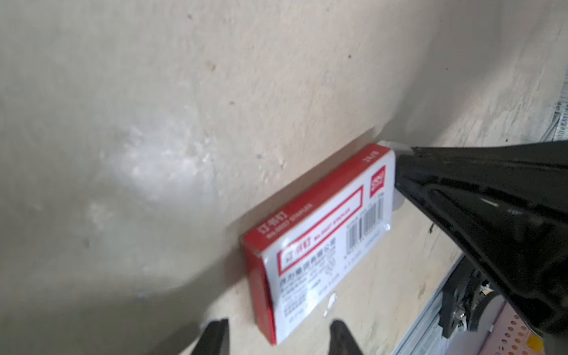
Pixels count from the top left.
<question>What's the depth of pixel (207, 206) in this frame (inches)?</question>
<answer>Roughly 3.5 in from the viewpoint.</answer>
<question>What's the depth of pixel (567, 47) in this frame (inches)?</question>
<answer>Roughly 15.8 in from the viewpoint.</answer>
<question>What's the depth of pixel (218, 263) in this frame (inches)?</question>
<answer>Roughly 3.9 in from the viewpoint.</answer>
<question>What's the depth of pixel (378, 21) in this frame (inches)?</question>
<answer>Roughly 4.6 in from the viewpoint.</answer>
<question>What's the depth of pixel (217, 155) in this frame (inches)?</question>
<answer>Roughly 3.4 in from the viewpoint.</answer>
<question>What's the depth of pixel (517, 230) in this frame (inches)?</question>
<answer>Roughly 5.9 in from the viewpoint.</answer>
